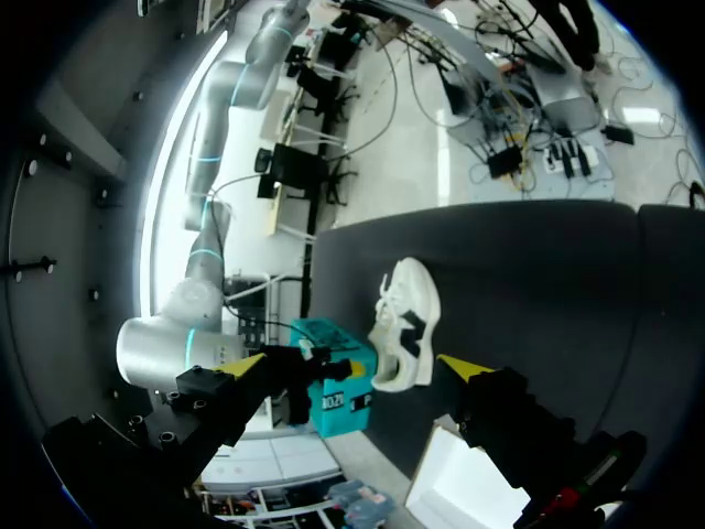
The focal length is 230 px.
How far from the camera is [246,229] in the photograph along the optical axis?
294.3 centimetres

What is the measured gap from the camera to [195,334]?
0.248 metres

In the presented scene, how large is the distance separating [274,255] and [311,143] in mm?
1856

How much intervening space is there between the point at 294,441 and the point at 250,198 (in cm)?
359.7

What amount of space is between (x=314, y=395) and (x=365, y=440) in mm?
1720

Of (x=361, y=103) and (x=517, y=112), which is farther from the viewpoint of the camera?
(x=361, y=103)

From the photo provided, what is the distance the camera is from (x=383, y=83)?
2.034 metres

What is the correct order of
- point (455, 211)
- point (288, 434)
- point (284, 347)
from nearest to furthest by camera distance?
point (284, 347)
point (455, 211)
point (288, 434)

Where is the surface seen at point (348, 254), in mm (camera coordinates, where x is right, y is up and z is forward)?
(-21, 61, 827)

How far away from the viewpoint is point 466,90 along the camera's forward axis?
0.785 m

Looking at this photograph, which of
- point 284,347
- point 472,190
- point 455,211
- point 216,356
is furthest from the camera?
point 472,190

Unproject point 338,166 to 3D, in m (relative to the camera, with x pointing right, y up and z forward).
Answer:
(-0.196, 1.297, 2.688)

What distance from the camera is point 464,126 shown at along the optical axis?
841mm

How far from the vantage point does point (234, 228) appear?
286.2cm

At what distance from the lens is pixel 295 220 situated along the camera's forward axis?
10.760 feet

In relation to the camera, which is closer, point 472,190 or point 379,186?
point 472,190

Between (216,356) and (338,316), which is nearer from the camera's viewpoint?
(216,356)

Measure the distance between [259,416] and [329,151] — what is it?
14.209 ft

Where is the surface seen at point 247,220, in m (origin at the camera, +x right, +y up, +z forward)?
(-1.487, 0.698, 2.938)

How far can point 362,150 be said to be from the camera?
7.689 ft

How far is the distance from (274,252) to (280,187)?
992 millimetres

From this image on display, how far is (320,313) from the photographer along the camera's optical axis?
1044 mm

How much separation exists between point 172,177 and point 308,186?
211.7 cm
